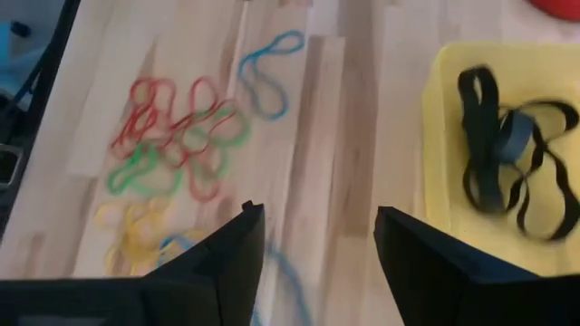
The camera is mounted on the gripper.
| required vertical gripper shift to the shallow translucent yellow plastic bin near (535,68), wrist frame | up 4.2 centimeters |
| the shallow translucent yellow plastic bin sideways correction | right 25.0 centimeters |
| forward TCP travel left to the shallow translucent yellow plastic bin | 24.0 centimeters |
